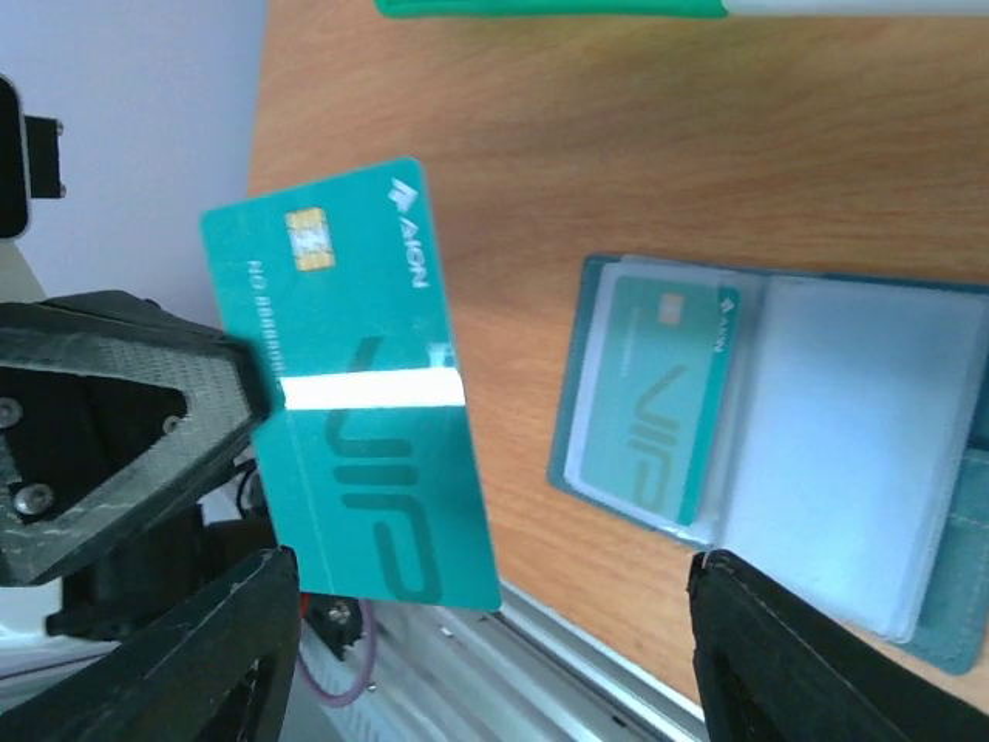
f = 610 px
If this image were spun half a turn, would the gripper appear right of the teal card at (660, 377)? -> yes
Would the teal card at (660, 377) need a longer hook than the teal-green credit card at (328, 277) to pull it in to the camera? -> yes
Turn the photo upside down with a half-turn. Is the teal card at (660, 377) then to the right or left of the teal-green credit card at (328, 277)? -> left
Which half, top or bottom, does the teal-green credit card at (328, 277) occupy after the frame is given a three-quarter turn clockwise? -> bottom
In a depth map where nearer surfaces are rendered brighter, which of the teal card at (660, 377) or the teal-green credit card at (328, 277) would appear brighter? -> the teal-green credit card
